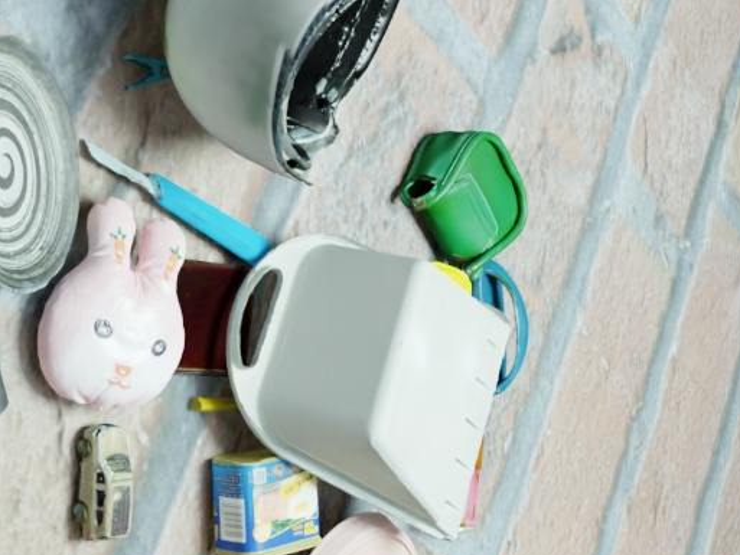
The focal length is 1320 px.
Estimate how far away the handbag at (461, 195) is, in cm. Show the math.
Edges: (426, 134), (504, 249)
Real size parallel to the image plane ≈ 13.8 cm
Size in the image = √((504 - 426)² + (249 - 134)²) = 139 px
Distance = focal length · real size / size in the image = 1320 · 13.8 / 139 = 131.1 cm
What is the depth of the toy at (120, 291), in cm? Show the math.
Edges: (111, 197), (111, 409)
Real size parallel to the image plane ≈ 16.1 cm
Size in the image = 409 - 197 = 212 px
Distance = focal length · real size / size in the image = 1320 · 16.1 / 212 = 100.2 cm
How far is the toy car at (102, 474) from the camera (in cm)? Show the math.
Edges: (106, 422), (100, 540)
Real size parallel to the image plane ≈ 9.0 cm
Size in the image = √((106 - 100)² + (540 - 422)²) = 118 px
Distance = focal length · real size / size in the image = 1320 · 9.0 / 118 = 100.7 cm
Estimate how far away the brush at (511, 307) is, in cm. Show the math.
Edges: (487, 261), (514, 381)
Real size parallel to the image plane ≈ 12.6 cm
Size in the image = √((514 - 487)² + (381 - 261)²) = 123 px
Distance = focal length · real size / size in the image = 1320 · 12.6 / 123 = 135.2 cm
